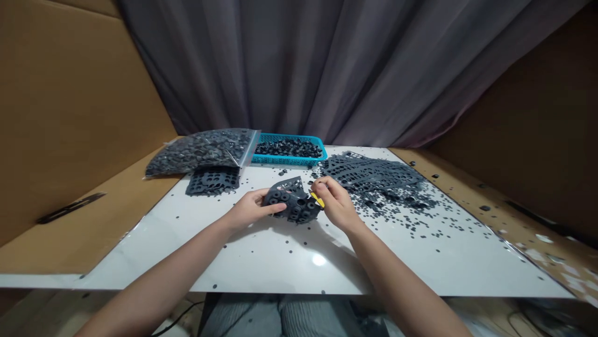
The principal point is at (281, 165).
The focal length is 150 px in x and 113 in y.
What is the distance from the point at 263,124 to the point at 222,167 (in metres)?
0.318

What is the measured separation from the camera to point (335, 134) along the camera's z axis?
627mm

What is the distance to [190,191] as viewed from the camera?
371 millimetres

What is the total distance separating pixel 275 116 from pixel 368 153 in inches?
17.52

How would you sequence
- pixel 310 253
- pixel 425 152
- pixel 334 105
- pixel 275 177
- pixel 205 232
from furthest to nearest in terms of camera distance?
1. pixel 425 152
2. pixel 334 105
3. pixel 275 177
4. pixel 310 253
5. pixel 205 232

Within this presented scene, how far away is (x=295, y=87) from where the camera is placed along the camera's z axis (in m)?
0.466

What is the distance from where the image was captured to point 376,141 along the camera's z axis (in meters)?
0.670

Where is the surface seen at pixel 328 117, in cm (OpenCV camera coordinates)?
(17.8, -24.3, 55.0)

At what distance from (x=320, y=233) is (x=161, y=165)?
1.501 feet

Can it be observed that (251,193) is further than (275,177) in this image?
No

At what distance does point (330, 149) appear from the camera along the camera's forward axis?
2.103 feet

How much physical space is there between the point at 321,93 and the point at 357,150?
0.354m

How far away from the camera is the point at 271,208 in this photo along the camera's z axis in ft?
0.817

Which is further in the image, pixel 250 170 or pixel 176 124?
pixel 176 124

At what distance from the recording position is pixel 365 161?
558mm

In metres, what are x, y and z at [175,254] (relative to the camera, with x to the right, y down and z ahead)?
(-0.155, 0.174, 0.214)

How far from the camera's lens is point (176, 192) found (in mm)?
386

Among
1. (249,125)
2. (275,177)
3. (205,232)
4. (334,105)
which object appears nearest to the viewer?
(205,232)

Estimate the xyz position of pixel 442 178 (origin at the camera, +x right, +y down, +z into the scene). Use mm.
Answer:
(554, 58, 501)

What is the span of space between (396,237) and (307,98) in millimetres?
556

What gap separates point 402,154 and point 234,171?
0.702 metres

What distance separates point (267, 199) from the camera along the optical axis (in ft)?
0.883

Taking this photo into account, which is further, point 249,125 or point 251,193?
point 249,125
